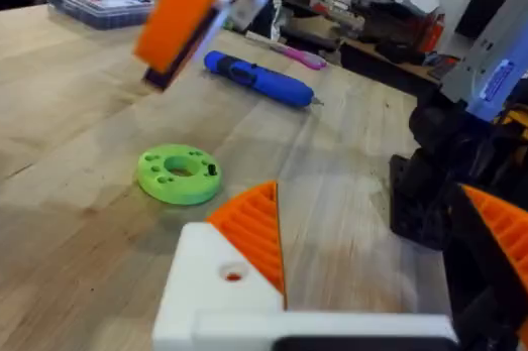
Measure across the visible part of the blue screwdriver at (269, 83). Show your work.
Real size ~ 22.8 cm
Edges: (204, 59), (319, 102)
Apparent size = sqrt((319 - 204)**2 + (102 - 59)**2) = 123 px
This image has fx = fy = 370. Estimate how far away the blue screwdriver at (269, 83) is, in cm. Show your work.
Distance from the camera = focal length * real size / apparent size = 370 * 22.8 / 123 = 68.6 cm
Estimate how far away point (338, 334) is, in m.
0.081
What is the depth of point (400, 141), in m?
0.682
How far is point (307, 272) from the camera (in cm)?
35.9
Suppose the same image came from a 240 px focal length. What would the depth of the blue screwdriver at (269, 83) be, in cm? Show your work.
Distance from the camera = focal length * real size / apparent size = 240 * 22.8 / 123 = 44.5 cm
